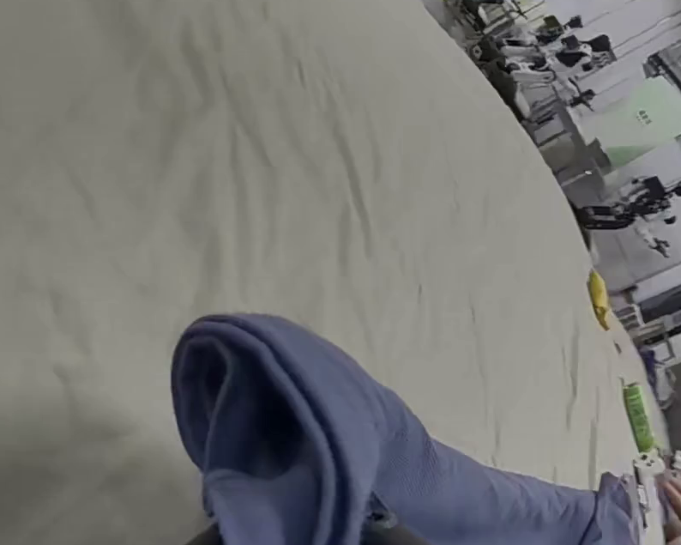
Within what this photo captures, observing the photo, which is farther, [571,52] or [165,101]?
[571,52]

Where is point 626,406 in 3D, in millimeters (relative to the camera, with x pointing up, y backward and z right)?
(-298, -954, 648)

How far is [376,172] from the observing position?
36.4 cm

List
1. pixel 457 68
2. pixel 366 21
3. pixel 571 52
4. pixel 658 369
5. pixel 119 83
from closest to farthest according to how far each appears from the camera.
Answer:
pixel 119 83 → pixel 366 21 → pixel 457 68 → pixel 658 369 → pixel 571 52

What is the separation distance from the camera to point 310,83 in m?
0.336

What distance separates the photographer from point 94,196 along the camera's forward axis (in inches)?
6.34

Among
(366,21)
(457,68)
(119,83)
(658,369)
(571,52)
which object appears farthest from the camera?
(571,52)

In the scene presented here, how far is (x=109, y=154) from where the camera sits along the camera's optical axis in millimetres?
173

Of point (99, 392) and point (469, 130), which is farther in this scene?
point (469, 130)

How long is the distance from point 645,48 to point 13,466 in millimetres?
8488

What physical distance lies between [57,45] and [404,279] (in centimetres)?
25.3

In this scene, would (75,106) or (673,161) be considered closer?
(75,106)

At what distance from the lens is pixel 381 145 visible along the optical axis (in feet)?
1.285

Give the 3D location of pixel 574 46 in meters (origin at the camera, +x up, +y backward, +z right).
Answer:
(2.444, -4.557, 2.562)

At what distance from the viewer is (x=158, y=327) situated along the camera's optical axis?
0.166 m

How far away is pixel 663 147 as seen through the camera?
482.7cm

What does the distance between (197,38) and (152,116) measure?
80mm

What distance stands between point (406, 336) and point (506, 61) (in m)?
5.805

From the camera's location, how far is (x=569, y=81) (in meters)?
4.789

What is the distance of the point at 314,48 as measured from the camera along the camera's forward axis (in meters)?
0.369

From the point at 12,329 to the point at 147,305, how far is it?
52 mm

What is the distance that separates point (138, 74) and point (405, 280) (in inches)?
8.41

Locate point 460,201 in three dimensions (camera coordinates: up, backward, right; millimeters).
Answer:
(75, -503, 127)
